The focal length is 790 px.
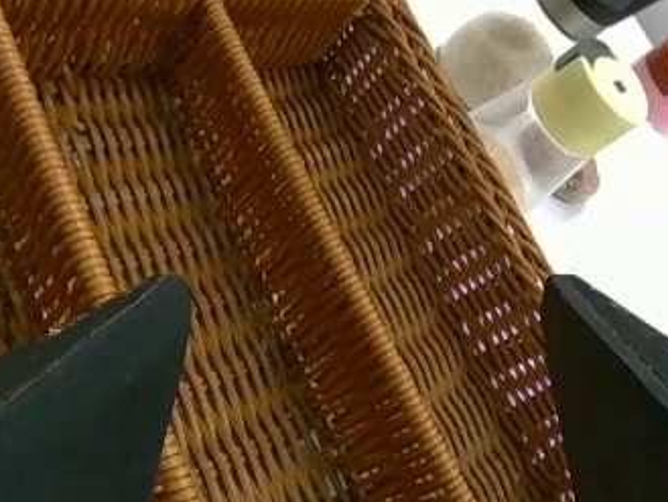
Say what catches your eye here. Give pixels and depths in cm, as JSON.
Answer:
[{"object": "tray", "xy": [340, 293], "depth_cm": 27.4}]

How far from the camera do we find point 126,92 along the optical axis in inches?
12.47

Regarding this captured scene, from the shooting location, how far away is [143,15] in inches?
11.21

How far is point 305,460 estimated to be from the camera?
290 mm

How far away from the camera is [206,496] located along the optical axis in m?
0.267

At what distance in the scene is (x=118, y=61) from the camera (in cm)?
30.5

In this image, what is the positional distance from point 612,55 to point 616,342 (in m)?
0.293

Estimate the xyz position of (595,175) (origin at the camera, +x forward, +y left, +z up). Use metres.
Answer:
(0.499, -0.169, 0.048)

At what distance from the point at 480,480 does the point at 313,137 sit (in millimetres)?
166

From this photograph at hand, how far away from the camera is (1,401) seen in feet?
0.293

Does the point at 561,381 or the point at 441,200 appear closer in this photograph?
the point at 561,381

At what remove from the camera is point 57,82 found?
11.73 inches

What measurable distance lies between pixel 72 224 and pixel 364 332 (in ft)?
0.330

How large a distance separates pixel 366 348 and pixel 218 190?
9.1 centimetres

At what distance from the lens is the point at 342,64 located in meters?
0.373

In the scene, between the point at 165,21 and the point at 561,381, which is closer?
the point at 561,381

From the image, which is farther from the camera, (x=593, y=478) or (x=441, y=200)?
(x=441, y=200)

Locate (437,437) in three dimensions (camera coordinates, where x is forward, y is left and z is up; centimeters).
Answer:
(25.8, -3.4, -6.0)
